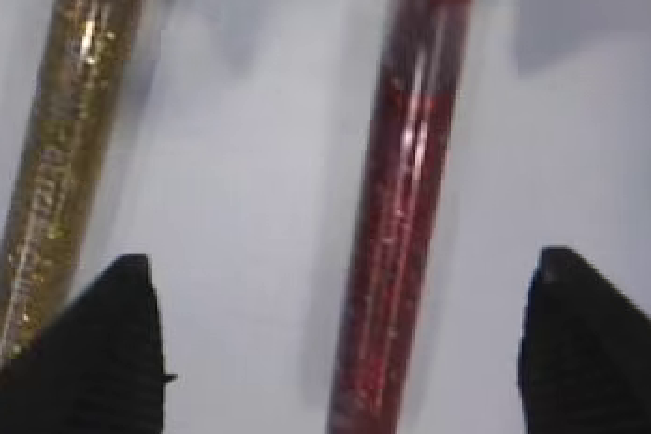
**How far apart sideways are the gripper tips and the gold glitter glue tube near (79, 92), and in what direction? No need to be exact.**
Best guess: 4 cm to the left.

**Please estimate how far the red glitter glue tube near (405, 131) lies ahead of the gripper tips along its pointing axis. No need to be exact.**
Around 4 cm forward.

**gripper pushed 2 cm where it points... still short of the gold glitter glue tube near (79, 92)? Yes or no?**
Yes

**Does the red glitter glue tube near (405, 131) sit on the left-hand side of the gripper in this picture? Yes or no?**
No

